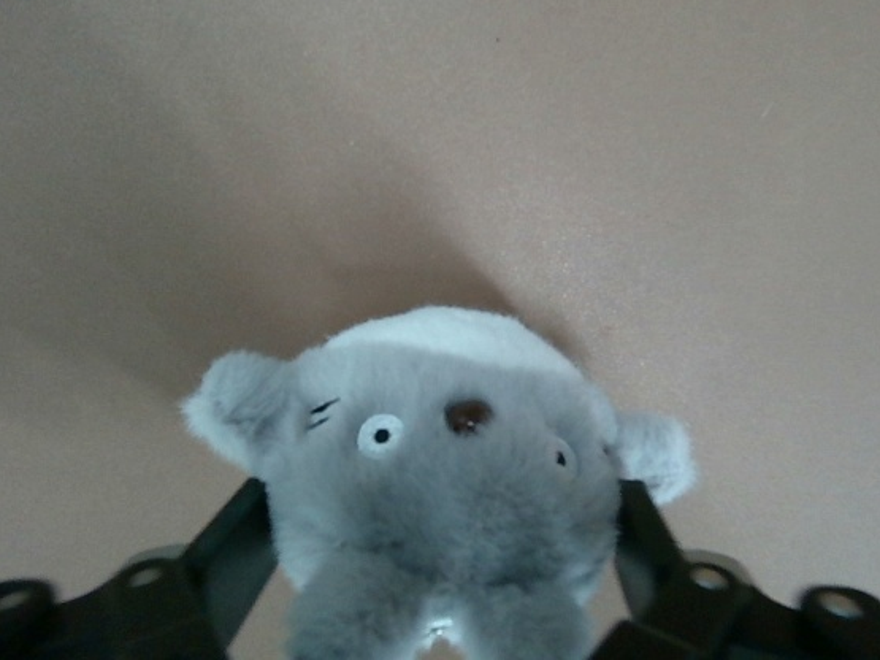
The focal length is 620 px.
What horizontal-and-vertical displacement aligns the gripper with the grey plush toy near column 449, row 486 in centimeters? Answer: 0.4 cm to the right and 2.8 cm up.
